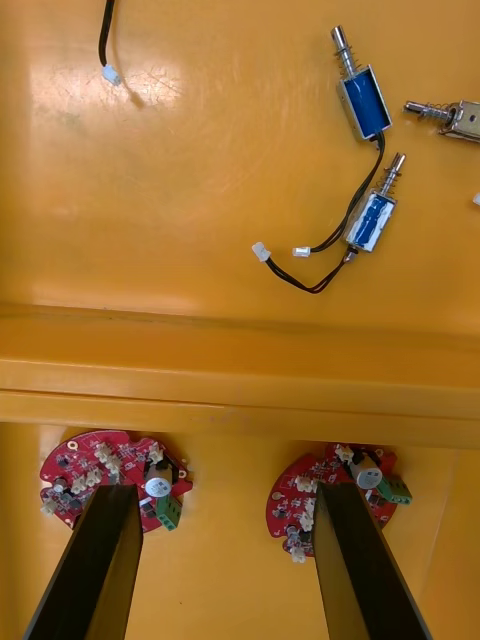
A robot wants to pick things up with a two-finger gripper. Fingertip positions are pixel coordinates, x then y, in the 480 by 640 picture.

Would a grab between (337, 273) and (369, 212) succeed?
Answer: No

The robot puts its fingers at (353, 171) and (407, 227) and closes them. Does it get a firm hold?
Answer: Yes

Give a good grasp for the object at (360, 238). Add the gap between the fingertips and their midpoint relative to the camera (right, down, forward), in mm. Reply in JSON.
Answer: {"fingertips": [[344, 187], [405, 215]], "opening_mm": 37, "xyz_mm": [77, -58, 208]}

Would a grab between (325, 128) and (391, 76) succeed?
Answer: Yes

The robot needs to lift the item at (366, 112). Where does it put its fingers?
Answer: [[322, 115], [392, 79]]

